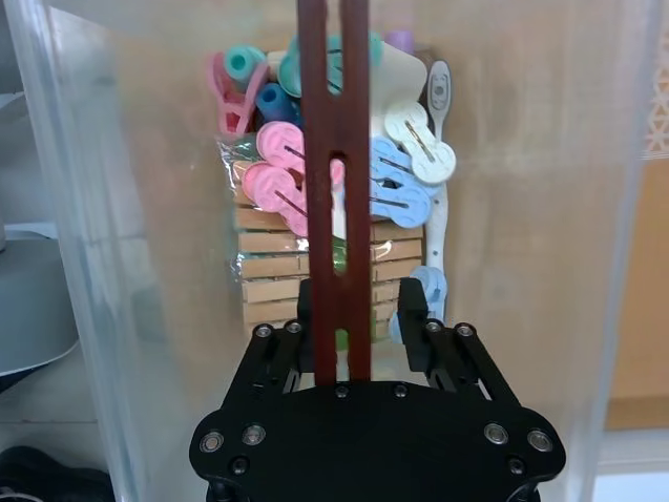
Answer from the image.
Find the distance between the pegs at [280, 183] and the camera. 227mm
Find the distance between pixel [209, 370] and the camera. 332mm
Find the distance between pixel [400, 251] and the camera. 277mm
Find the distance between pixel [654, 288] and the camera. 302mm
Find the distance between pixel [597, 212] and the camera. 290mm
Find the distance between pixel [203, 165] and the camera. 288mm
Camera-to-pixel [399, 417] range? 114mm
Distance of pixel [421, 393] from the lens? 122mm
